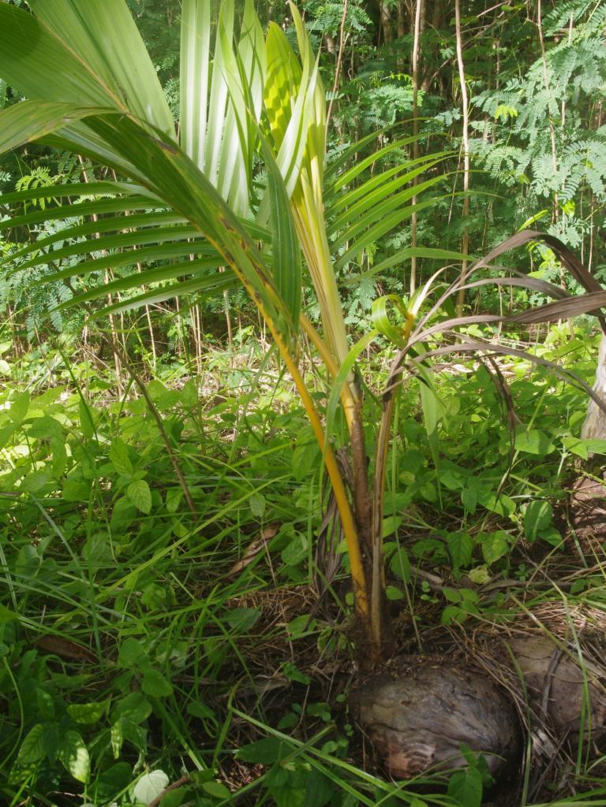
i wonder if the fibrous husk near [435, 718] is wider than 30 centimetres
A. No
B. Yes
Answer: A.
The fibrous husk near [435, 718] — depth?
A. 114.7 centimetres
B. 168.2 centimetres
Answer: A.
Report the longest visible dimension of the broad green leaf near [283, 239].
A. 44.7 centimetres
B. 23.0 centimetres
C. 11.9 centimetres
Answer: B.
